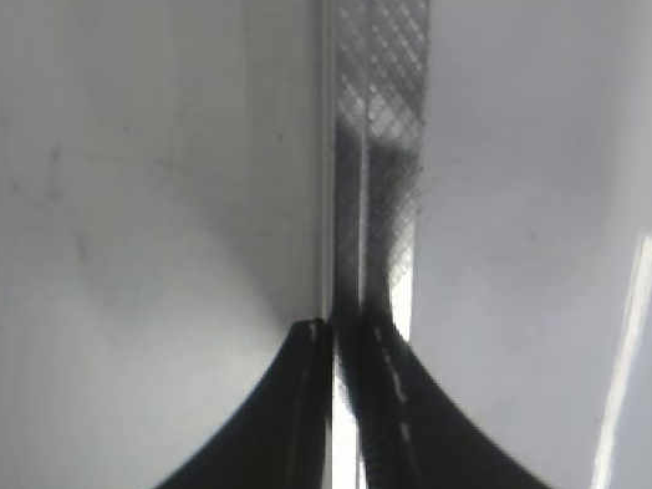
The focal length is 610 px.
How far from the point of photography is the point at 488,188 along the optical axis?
11.5cm

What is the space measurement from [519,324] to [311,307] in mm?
43

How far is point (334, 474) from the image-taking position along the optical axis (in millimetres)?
126

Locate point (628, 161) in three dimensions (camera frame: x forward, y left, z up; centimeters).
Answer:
(11.4, -5.6, 1.6)

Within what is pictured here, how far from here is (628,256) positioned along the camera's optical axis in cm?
12.2

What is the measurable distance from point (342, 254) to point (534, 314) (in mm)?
42

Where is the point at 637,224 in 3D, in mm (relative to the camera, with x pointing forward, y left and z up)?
(119, -60, 4)

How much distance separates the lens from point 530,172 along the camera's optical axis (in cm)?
11.4

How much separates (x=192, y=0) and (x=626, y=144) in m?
0.081

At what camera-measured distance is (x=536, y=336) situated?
0.128 meters

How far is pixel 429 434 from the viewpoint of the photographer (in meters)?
0.080

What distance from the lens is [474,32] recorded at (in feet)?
0.338

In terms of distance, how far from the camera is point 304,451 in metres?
0.076

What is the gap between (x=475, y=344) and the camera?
12.6 centimetres

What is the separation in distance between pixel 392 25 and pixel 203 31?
3.2 centimetres

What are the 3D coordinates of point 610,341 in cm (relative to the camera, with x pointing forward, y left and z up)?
(13.0, -5.9, -2.0)

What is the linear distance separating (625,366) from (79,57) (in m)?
0.123

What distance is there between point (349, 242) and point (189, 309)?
3.4cm
